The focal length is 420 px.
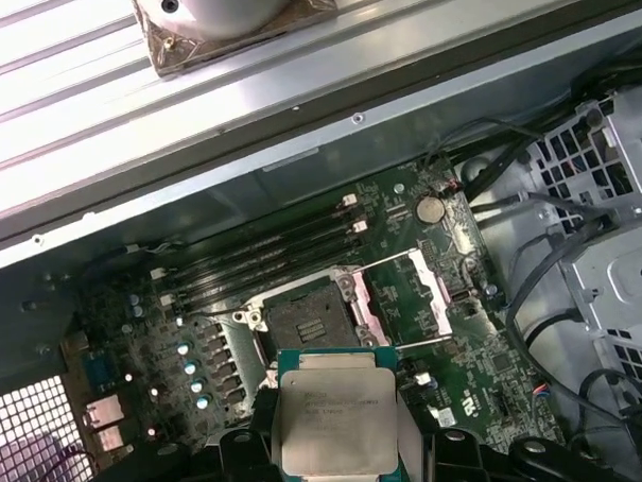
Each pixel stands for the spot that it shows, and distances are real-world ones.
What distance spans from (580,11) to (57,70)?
37.5 cm

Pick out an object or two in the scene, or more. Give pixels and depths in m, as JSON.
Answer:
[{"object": "cpu cover", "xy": [409, 294], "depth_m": 0.312}]

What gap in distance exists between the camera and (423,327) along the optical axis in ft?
1.02

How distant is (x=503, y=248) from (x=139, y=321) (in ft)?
0.93

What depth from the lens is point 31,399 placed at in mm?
241

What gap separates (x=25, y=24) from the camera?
0.35 metres

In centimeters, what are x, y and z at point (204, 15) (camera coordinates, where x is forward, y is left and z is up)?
(31.8, 8.9, 17.2)

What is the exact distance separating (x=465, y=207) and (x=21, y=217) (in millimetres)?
275

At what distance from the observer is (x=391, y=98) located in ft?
0.56

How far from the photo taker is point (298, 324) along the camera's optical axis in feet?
1.01

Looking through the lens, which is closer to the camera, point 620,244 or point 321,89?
point 620,244

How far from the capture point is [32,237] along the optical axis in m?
0.17

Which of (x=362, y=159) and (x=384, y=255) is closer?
(x=362, y=159)

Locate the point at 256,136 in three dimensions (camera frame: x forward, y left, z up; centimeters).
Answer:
(16.8, 2.6, 4.2)

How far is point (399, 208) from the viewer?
1.042 ft

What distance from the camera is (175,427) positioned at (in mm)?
304

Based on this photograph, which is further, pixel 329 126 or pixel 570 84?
pixel 570 84

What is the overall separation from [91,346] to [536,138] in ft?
1.18
